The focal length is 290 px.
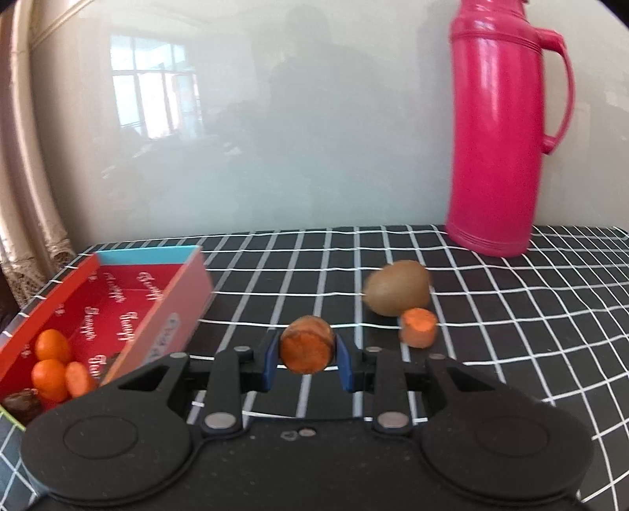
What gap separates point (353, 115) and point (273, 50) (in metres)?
0.155

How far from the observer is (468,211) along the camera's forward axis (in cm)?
33.3

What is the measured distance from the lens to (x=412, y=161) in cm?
39.7

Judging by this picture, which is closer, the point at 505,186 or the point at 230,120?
the point at 505,186

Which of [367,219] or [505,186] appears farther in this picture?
[367,219]

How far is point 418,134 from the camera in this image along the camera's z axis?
375mm

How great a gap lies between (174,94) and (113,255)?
0.277 m

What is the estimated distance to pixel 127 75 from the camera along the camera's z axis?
1.174ft

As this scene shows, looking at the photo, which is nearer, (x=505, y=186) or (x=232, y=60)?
(x=505, y=186)

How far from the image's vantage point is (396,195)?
1.404 ft

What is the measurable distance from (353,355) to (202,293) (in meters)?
0.228

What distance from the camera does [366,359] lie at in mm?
96

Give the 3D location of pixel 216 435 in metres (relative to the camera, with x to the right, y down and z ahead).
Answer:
(-0.019, 0.035, 0.051)

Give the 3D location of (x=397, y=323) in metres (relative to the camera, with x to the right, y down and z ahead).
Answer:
(0.080, 0.050, 0.251)

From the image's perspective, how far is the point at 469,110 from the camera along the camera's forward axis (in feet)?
0.898

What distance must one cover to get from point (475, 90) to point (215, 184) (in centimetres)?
40.9

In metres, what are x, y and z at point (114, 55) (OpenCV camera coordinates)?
(-0.353, -0.386, 0.334)

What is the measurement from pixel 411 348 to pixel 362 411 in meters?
0.072

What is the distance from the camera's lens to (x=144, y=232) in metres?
0.519

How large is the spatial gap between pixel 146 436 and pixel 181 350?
216 millimetres

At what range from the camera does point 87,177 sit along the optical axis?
0.466 metres
